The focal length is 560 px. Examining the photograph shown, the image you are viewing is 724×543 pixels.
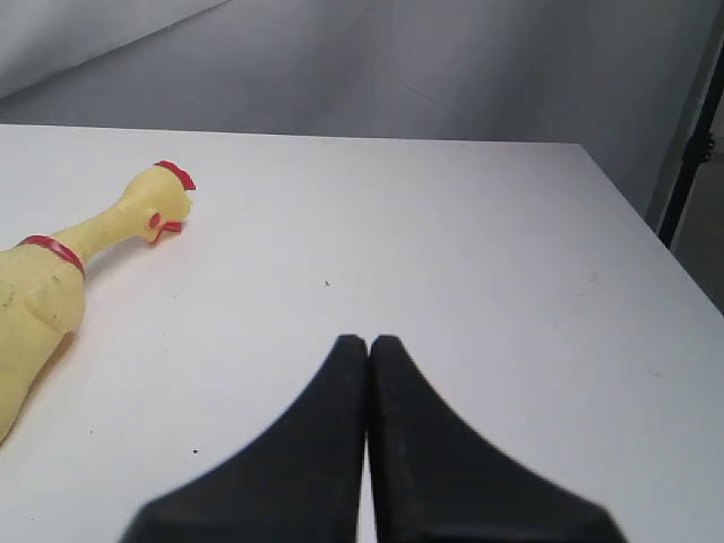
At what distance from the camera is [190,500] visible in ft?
0.187

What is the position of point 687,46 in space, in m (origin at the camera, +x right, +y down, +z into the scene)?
(0.462, -0.285, 0.796)

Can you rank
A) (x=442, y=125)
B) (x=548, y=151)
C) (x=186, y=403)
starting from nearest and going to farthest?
(x=186, y=403) → (x=548, y=151) → (x=442, y=125)

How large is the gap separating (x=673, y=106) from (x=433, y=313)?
66.1 centimetres

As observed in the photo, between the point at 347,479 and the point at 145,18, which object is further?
the point at 145,18

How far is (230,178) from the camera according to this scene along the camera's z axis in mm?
556

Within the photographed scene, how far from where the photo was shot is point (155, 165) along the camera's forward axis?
1.540 ft

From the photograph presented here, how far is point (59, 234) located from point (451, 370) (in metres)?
0.272

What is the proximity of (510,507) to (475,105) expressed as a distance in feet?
2.776

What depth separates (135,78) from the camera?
825 millimetres

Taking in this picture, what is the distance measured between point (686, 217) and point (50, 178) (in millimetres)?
1009

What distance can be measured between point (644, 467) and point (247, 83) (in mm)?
719

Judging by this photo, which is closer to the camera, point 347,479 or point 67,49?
point 347,479

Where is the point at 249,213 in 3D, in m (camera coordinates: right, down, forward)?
(-0.101, -0.032, 0.504)

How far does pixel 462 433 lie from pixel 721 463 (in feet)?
1.019

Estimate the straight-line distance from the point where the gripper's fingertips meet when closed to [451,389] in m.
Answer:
0.238

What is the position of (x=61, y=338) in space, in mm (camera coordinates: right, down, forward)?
(-181, 55, 341)

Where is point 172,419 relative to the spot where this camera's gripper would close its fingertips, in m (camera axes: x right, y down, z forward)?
(-0.108, 0.063, 0.198)

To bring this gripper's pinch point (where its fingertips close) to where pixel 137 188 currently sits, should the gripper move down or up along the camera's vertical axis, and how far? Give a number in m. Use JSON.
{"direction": "up", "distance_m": 0.081}

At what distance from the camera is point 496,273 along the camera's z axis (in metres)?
0.446

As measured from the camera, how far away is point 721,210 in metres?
1.020

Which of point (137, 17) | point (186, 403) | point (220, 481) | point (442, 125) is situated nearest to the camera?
point (220, 481)

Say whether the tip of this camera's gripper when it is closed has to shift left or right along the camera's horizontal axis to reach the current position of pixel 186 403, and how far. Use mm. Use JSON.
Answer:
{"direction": "left", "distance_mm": 103}

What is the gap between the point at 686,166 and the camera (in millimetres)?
876

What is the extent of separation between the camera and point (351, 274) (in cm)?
43.6

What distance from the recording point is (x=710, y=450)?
31.6 cm

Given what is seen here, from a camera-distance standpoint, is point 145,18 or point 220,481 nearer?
point 220,481
